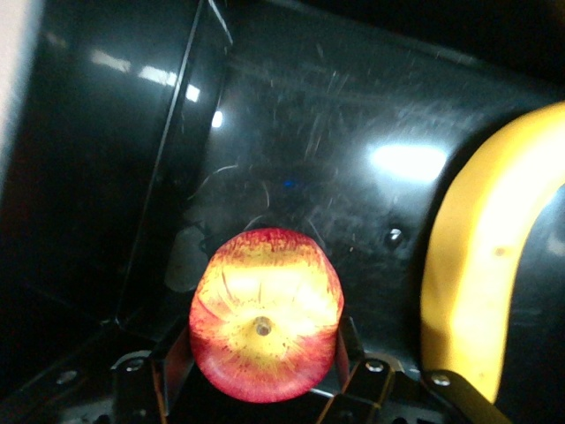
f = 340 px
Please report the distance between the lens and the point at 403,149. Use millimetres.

approx. 199 millimetres

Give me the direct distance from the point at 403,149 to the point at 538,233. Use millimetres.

approx. 96 millimetres

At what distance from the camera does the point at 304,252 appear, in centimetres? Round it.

approx. 14 centimetres

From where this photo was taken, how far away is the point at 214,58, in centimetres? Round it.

approx. 20 centimetres

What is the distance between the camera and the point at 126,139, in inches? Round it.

approx. 7 inches

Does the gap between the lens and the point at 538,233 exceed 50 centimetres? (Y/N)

N

